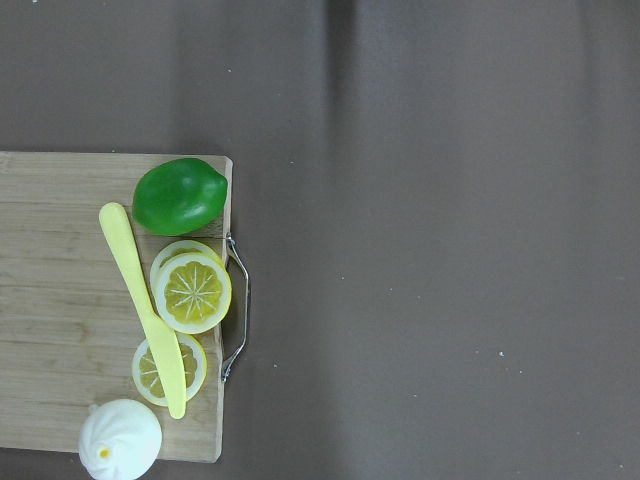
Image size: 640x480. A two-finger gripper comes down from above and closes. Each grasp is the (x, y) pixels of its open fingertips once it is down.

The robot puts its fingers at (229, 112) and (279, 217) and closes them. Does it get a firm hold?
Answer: No

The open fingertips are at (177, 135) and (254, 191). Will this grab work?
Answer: No

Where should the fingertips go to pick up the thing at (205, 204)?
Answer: [[166, 157], [205, 243]]

